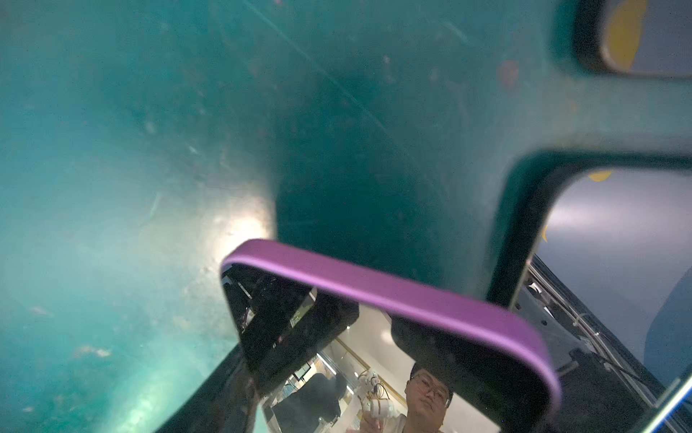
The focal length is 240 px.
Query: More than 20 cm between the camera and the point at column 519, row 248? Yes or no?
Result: no
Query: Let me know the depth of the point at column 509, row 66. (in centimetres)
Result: 6.2 cm
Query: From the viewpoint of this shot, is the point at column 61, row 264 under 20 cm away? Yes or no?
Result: yes
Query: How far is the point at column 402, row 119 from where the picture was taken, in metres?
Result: 0.067 m
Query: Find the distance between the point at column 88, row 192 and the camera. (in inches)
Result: 2.9 in
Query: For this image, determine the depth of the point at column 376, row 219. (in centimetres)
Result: 7.8 cm
